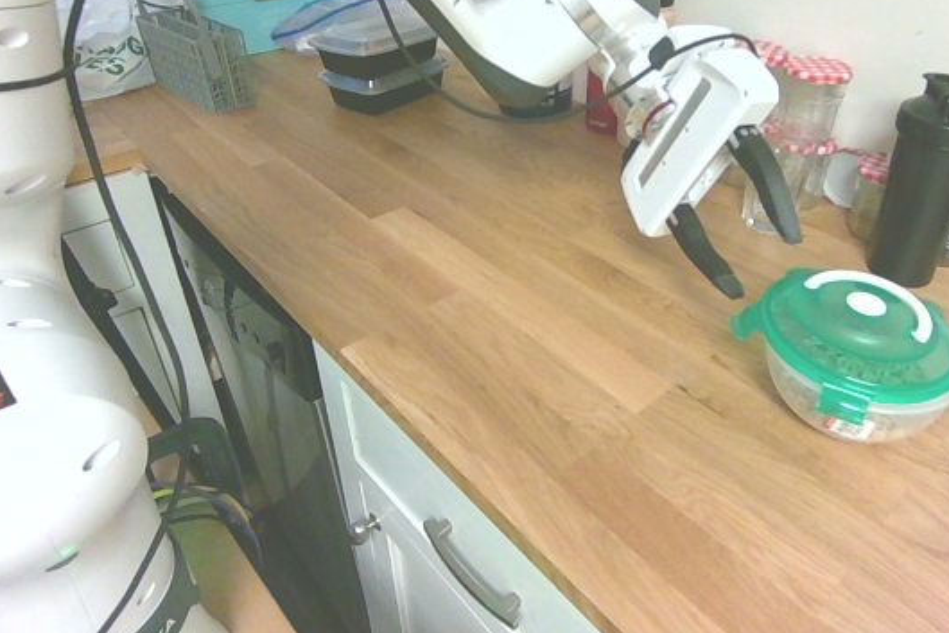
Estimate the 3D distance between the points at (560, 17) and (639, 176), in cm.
17.7
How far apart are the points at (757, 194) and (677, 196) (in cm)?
9.4
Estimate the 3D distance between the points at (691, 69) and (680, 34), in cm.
2.9
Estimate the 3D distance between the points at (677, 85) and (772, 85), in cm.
8.2
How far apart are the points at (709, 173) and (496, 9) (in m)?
0.238
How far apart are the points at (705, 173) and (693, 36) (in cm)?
12.3
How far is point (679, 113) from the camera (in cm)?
62.0
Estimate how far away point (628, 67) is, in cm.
63.7
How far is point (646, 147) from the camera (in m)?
0.663
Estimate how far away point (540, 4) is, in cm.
59.1
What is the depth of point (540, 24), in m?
0.594
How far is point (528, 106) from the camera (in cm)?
64.9
